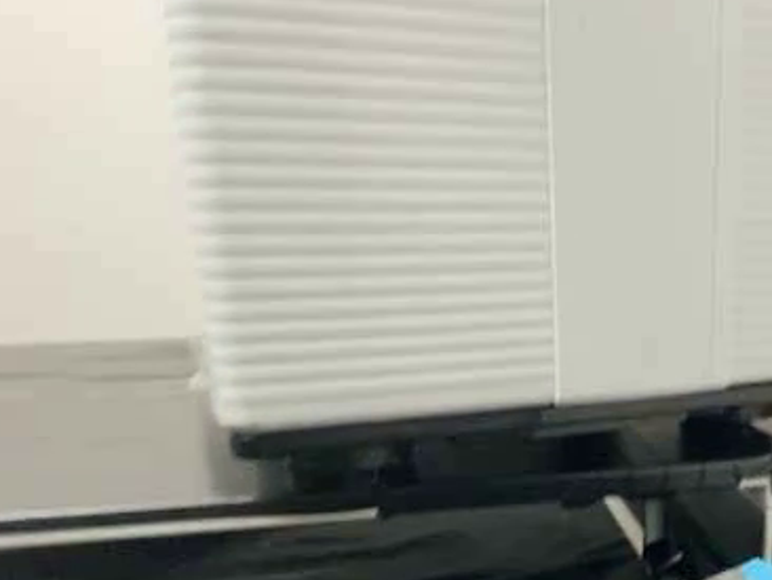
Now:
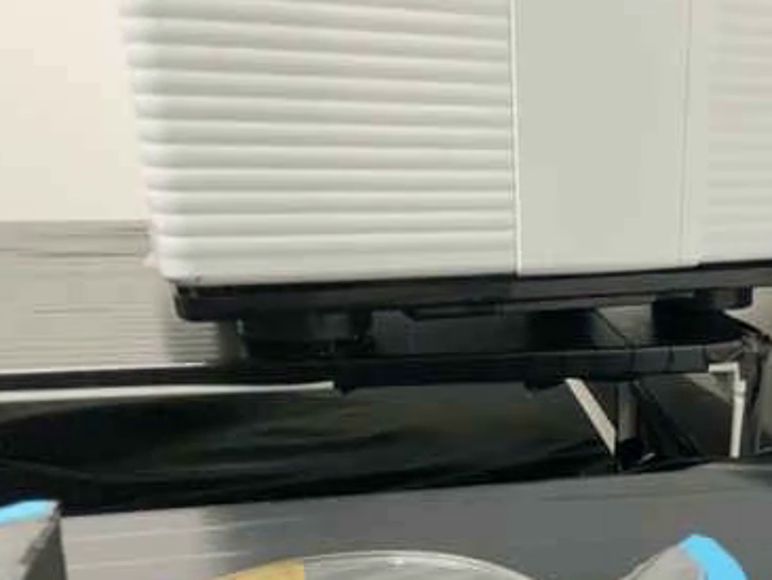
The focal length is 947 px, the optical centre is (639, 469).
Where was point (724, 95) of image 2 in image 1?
[748, 231]
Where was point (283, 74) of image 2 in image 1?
[337, 234]
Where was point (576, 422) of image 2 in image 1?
[603, 523]
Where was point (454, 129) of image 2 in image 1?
[495, 275]
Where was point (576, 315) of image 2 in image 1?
[609, 435]
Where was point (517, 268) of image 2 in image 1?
[555, 399]
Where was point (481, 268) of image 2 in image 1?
[521, 401]
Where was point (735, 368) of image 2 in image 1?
[765, 482]
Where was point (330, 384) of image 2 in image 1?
[372, 512]
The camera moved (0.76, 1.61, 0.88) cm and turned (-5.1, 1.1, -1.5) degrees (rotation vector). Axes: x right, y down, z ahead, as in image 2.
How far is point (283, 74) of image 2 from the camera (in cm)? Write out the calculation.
Same point in image 1: (337, 234)
Lens distortion: small
Corrected for the turn = (337, 234) rotated by (5.1, -1.1, 1.5) degrees = (316, 132)
Disparity in y = 132 - 74 = 58 px
Pixels from centre = 132 - 469 = -337 px
Depth = (focal length * move down - pixels from centre * move ahead) / disparity = (947 * 1.61 - (-337) * 0.88) / 58 = (1524.67 - (-296.56)) / 58 = 1821.23 / 58 = 31.4 cm
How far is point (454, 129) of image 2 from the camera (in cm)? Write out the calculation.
Same point in image 1: (495, 275)
Lens distortion: small
Corrected for the turn = (495, 275) rotated by (5.1, -1.1, 1.5) degrees = (479, 180)
Disparity in y = 180 - 129 = 51 px
Pixels from centre = 180 - 469 = -289 px
Depth = (focal length * move down - pixels from centre * move ahead) / disparity = (947 * 1.61 - (-289) * 0.88) / 51 = (1524.67 - (-254.32)) / 51 = 1778.99 / 51 = 34.9 cm
